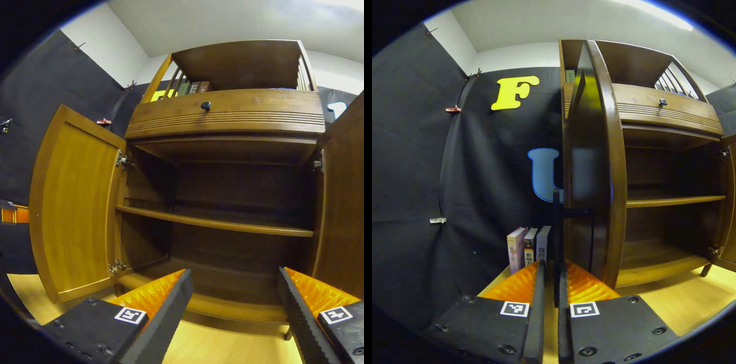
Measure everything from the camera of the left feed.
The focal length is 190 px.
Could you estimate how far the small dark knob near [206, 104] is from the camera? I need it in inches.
16.8 inches.
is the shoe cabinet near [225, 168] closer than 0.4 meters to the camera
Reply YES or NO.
NO.
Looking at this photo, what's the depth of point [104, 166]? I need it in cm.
49.7 centimeters.
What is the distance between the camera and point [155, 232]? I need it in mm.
725 millimeters.
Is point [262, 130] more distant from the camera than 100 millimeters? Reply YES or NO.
YES.
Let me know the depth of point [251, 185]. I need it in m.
0.683 meters.
